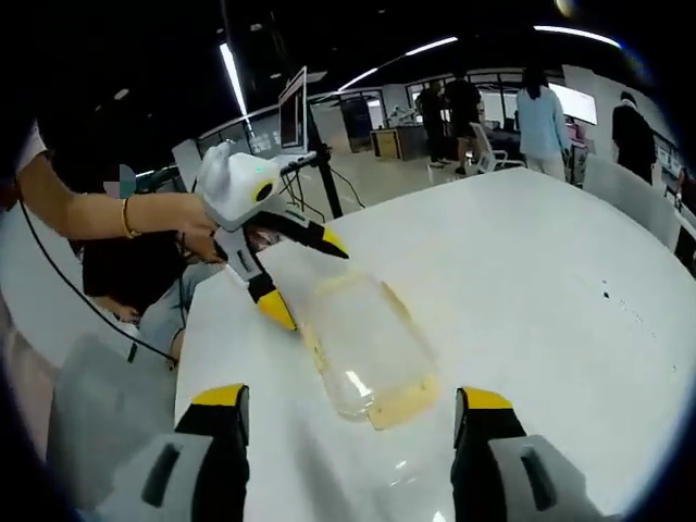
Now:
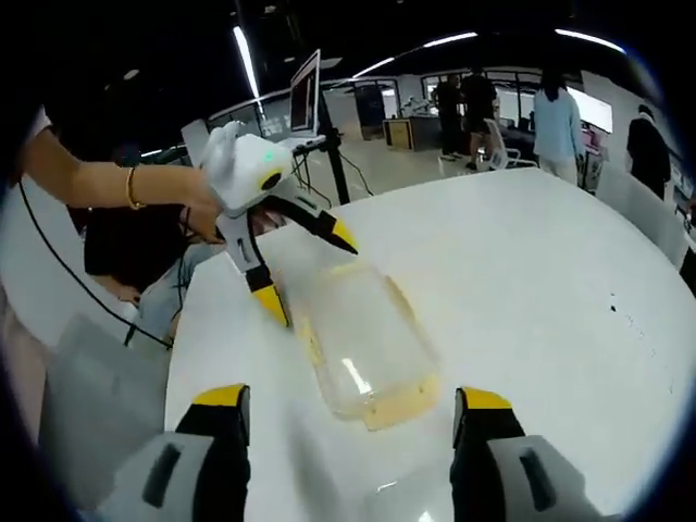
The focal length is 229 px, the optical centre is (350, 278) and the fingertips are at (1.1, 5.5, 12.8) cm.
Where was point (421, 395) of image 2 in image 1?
[424, 392]
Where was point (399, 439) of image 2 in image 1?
[404, 436]
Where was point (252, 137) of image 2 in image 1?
[243, 155]
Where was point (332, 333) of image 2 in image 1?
[334, 340]
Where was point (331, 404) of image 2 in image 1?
[336, 405]
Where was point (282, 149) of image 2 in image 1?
[273, 164]
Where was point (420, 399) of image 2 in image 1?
[423, 396]
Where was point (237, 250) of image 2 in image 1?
[237, 261]
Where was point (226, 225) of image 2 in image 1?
[225, 239]
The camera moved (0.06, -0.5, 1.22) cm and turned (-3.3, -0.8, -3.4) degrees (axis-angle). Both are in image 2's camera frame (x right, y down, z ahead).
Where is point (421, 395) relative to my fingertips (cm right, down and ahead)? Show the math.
Same point in image 1: (424, 392)
Lens distortion: noticeable, but triangulation still works here
Corrected for the turn = (424, 392) rotated by (3.3, 0.8, 3.4) degrees = (419, 381)
Parallax in y = 381 - 395 = -14 px
Pixels from centre = 381 - 278 = 103 px
Depth = (focal length * move down - pixels from centre * move ahead) / parallax = (229 * (-0.5) - 103 * 1.22) / (-14) = (-114.5 - 125.66) / (-14) = -240.16 / (-14) = 17.2 cm
Right of the camera: about 6.1 cm
Down from the camera: about 10.1 cm
From the fingertips = (right, down, depth) - fingertips = (6.1, 10.1, 17.2) - (1.1, 5.5, 12.8) = (5.0, 4.6, 4.4) cm
Between the fingers? no
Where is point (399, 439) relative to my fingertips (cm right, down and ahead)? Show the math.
Same point in image 1: (404, 436)
Lens distortion: too large to triangulate
Estimated depth: about 14.3 cm
Right of the camera: about 3.8 cm
Down from the camera: about 12.5 cm
From the fingertips = (right, down, depth) - fingertips = (3.8, 12.5, 14.3) - (1.1, 5.5, 12.8) = (2.7, 7.0, 1.5) cm
Between the fingers? no
